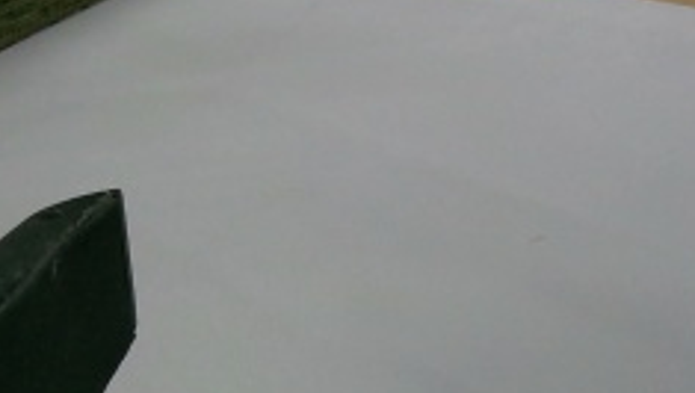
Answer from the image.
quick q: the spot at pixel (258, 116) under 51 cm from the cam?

Yep.

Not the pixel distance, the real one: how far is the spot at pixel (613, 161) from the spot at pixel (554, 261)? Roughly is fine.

About 7 cm.

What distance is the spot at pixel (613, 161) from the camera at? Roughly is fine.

About 28 cm from the camera.

